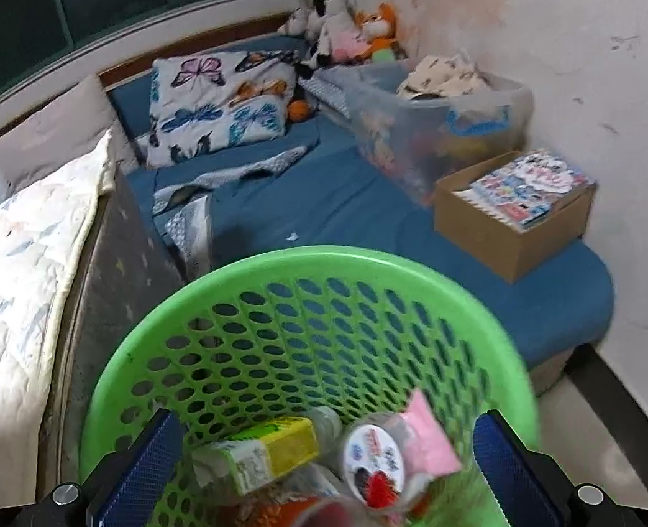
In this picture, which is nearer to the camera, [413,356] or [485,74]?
[413,356]

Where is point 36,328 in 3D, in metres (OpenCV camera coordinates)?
(-0.214, 0.041, 0.223)

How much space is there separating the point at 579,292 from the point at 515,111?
39.0 cm

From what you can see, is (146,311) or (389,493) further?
(146,311)

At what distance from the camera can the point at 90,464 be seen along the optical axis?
0.564 feet

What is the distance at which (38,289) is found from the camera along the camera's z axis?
0.27 metres

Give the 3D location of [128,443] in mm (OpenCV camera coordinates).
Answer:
(-136, 120, 218)

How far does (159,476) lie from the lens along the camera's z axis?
0.09 metres

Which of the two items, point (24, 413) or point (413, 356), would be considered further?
point (413, 356)

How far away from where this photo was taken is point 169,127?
1.35 metres

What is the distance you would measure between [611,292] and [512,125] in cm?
39.2

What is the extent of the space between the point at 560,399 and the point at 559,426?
74 millimetres

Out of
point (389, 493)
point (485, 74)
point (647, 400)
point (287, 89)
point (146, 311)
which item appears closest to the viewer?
point (389, 493)

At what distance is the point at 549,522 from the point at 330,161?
103.4 cm

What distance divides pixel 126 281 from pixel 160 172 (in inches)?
42.70

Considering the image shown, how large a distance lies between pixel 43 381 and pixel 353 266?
232 millimetres

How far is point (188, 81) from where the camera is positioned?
1.32m

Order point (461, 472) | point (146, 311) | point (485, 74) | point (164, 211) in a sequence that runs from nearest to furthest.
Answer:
1. point (461, 472)
2. point (146, 311)
3. point (485, 74)
4. point (164, 211)

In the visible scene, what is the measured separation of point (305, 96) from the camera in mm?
1449

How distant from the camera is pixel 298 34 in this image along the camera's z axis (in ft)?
4.65

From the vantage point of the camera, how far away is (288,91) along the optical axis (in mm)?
1408

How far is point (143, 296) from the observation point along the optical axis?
419mm

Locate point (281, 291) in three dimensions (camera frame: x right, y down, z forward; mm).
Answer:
(-33, 22, 303)
